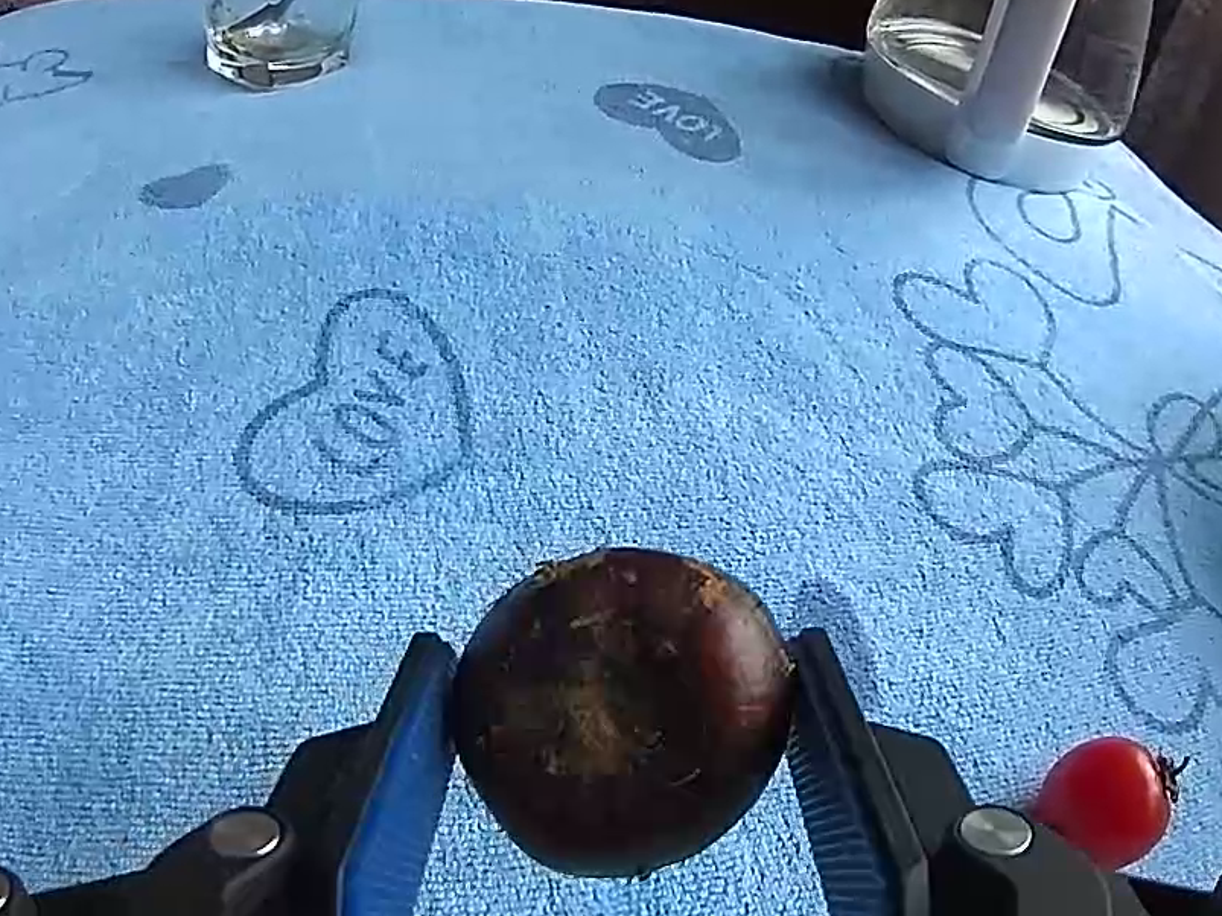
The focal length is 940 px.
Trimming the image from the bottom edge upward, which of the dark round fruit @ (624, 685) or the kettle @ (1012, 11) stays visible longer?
the kettle
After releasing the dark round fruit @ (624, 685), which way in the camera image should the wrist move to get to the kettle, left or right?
right
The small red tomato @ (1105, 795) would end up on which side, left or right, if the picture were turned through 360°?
right
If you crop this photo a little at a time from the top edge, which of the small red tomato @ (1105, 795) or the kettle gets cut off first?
the kettle
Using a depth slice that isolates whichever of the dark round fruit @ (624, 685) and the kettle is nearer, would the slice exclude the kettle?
yes
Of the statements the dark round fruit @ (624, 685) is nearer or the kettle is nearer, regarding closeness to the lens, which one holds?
the dark round fruit is nearer
